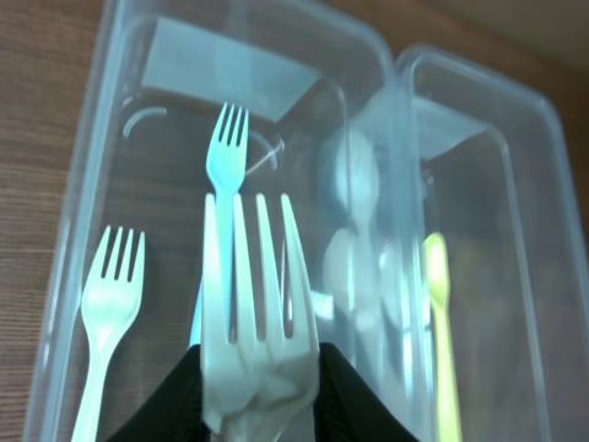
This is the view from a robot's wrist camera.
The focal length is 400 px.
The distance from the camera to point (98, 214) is 21 centimeters.
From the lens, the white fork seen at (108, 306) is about 19 centimeters away.
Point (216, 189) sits 24 centimeters from the camera.
